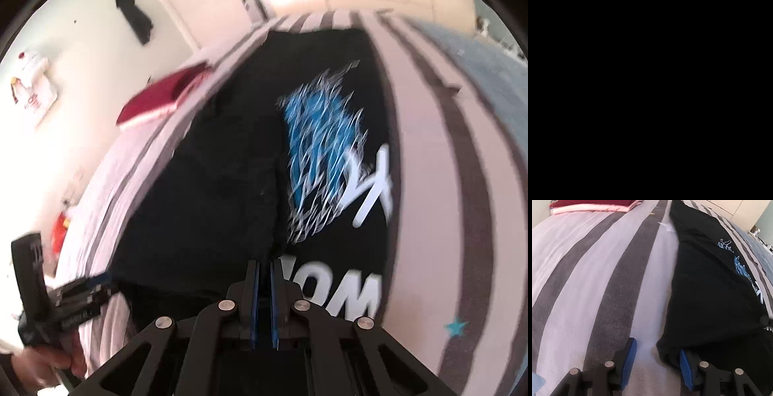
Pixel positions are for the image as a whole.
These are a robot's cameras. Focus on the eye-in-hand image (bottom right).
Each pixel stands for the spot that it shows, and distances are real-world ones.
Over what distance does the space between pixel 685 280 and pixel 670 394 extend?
122 millimetres

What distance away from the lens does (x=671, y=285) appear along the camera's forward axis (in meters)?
0.14

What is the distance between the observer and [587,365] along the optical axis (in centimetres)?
7.9

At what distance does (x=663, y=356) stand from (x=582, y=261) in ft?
0.47

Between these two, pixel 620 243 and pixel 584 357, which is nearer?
pixel 584 357

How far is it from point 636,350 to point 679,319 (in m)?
0.05

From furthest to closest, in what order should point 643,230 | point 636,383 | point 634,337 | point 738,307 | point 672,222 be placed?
1. point 672,222
2. point 643,230
3. point 738,307
4. point 634,337
5. point 636,383

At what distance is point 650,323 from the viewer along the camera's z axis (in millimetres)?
111

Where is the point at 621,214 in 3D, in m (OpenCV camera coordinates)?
(-0.073, -0.198, 0.233)

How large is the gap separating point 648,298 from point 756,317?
0.549 feet

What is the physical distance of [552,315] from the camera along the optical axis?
9.1 centimetres

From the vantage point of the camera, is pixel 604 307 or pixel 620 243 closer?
pixel 604 307

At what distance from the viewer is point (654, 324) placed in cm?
11.1

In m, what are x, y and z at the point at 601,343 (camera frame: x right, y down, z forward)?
(-0.043, 0.037, 0.091)

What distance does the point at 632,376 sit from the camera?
83mm

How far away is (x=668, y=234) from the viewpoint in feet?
0.69

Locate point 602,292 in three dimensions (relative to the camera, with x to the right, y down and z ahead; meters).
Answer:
(-0.050, -0.006, 0.117)

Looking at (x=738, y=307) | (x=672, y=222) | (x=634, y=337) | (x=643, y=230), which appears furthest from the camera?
(x=672, y=222)

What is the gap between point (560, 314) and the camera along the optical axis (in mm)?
94

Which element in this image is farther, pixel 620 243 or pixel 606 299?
pixel 620 243

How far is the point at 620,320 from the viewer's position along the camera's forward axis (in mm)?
106

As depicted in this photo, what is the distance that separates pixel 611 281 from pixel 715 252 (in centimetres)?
19.7

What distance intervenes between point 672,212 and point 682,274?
26.6 cm
